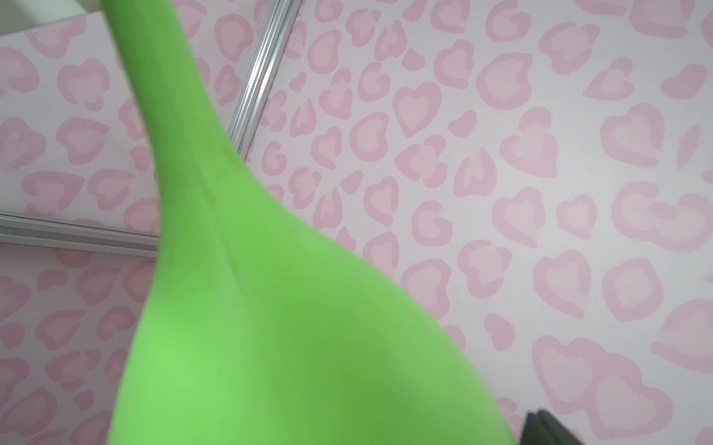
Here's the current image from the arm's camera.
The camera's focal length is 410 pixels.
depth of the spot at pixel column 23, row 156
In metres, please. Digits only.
0.496
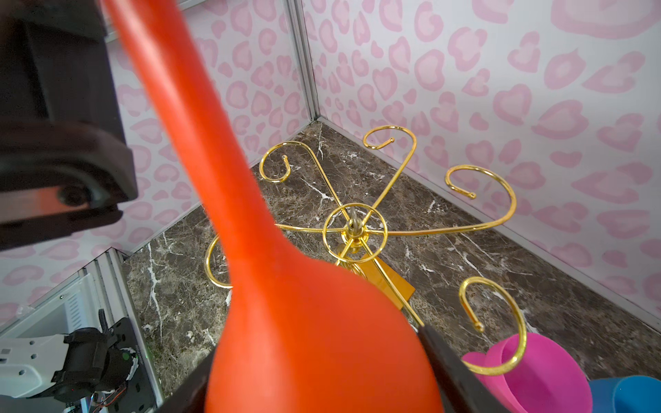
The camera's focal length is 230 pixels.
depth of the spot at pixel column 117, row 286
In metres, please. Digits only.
0.570
